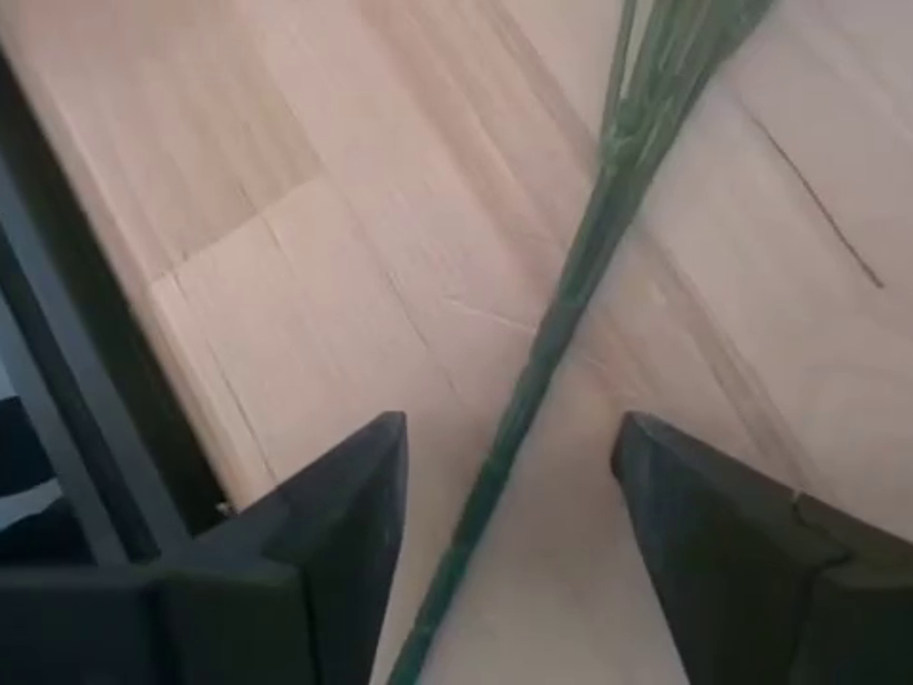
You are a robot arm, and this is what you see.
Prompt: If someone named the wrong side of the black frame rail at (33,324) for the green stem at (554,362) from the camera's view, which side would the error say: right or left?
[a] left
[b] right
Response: a

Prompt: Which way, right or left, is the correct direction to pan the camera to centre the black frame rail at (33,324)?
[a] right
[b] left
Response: b

